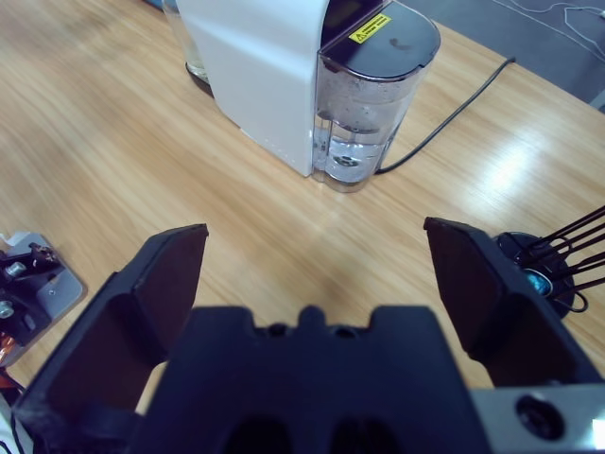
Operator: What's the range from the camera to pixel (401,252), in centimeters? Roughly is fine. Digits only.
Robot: 34
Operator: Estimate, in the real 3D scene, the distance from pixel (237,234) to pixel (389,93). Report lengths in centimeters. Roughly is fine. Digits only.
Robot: 22
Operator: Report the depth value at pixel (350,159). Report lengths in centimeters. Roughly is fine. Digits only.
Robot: 31
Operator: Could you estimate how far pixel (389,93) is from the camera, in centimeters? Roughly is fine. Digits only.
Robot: 22
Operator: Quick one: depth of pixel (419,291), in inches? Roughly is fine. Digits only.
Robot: 13
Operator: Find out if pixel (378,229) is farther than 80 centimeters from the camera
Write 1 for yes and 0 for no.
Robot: 0
